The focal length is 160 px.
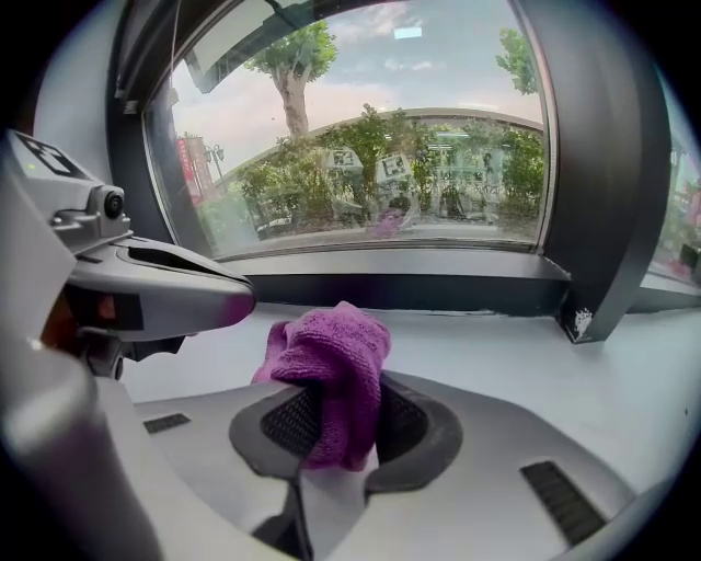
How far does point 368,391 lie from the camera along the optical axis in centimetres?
7.5

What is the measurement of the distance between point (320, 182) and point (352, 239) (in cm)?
9.7

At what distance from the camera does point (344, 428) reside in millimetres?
78

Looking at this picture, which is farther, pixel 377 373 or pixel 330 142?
pixel 330 142

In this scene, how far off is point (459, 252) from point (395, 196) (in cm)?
10.7

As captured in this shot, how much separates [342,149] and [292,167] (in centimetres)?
8.1

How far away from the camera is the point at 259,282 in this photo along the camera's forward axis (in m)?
0.23

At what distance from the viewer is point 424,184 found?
0.18 meters

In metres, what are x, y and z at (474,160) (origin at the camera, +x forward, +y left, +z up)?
(0.142, -0.150, 0.151)

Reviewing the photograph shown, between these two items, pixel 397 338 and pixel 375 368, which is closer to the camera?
pixel 375 368

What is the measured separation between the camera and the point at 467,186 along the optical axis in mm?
162

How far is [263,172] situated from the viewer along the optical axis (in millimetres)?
228

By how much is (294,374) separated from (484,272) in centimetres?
17.9

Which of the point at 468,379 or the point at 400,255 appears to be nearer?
the point at 468,379

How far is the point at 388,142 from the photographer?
0.538ft

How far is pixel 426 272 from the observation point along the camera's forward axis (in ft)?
0.50

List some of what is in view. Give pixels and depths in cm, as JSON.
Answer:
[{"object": "cloth", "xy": [334, 362], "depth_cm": 7.8}]

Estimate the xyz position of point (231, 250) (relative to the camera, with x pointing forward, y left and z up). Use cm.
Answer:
(34.4, 28.3, 8.6)
